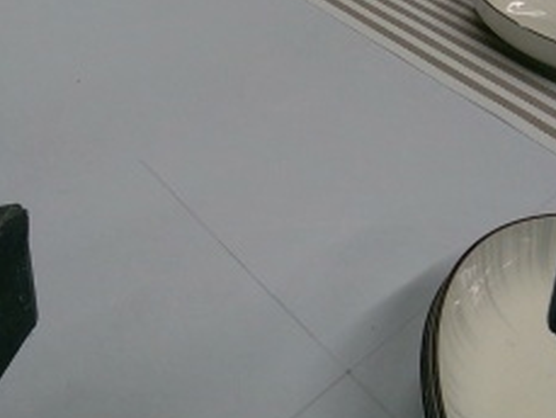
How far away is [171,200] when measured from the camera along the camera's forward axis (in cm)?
23.8

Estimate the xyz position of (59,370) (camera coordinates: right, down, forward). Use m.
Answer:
(-0.073, 0.054, 0.172)

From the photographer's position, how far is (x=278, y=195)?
25.5 cm

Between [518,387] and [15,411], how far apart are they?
16.9 centimetres

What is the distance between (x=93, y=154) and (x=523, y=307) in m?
0.199

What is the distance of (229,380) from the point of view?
0.183m

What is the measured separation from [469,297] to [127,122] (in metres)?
0.185

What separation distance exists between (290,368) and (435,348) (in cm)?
5.6

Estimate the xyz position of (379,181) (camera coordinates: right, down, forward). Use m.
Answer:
(0.052, -0.015, 0.278)

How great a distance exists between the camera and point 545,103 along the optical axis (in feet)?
1.205

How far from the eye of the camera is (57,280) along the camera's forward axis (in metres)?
0.196

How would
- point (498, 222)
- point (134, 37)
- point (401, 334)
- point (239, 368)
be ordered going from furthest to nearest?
point (134, 37)
point (498, 222)
point (401, 334)
point (239, 368)

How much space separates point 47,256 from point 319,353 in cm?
11.2

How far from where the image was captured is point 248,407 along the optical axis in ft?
0.582

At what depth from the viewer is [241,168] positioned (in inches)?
10.35

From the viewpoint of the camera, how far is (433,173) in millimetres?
291

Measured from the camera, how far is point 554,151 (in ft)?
1.075

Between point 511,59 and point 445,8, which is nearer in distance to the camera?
point 511,59

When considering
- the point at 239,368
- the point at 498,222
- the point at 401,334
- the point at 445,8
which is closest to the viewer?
the point at 239,368

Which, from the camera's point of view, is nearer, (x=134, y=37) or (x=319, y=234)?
(x=319, y=234)

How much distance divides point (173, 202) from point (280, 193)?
0.052m

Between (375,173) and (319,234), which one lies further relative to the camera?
(375,173)

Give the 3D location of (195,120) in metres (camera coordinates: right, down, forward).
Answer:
(-0.045, -0.048, 0.285)
